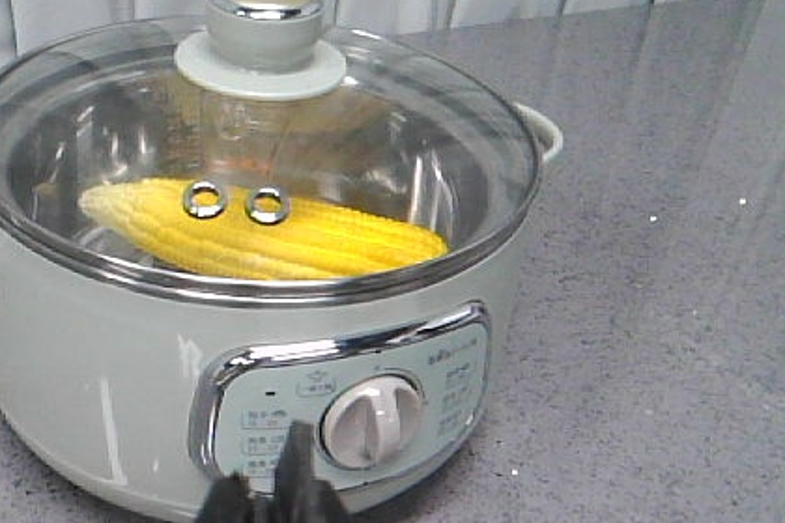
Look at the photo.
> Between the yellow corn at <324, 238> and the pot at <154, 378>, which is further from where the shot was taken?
The yellow corn
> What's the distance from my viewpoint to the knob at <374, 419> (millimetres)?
320 millimetres
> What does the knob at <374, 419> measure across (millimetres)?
39 millimetres
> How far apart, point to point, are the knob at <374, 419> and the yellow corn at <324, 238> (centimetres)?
11.5 centimetres
